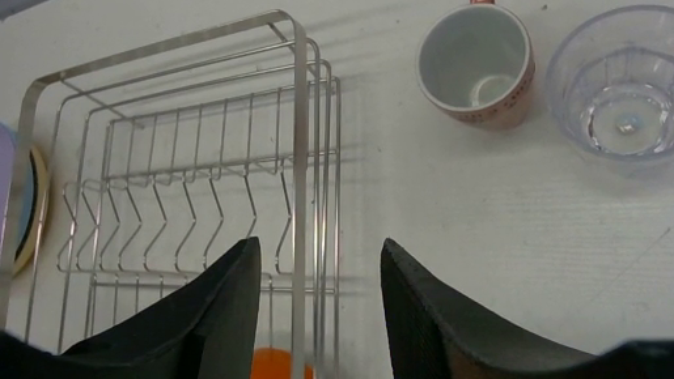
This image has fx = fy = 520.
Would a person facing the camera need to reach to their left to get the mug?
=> yes
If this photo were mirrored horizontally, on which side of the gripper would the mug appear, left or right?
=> left
